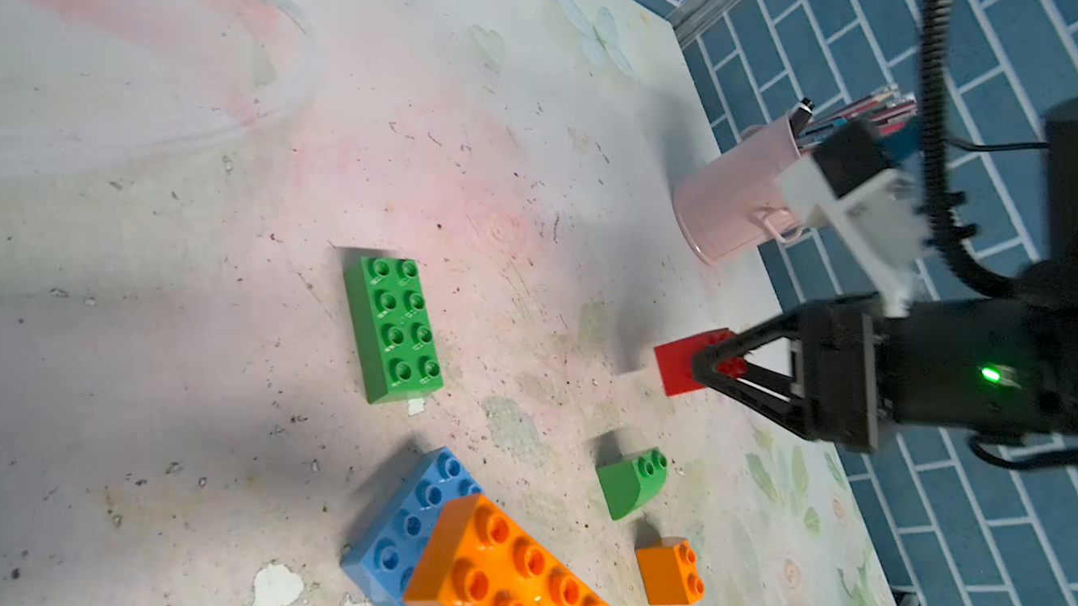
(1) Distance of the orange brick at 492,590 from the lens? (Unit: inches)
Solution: 5.9in
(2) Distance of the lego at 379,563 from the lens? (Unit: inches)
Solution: 8.3in
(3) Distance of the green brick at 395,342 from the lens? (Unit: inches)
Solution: 9.8in
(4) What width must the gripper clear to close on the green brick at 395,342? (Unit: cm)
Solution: 3.5cm
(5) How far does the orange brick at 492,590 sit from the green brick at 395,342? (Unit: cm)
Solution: 12.5cm
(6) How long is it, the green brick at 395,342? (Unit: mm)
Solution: 65mm
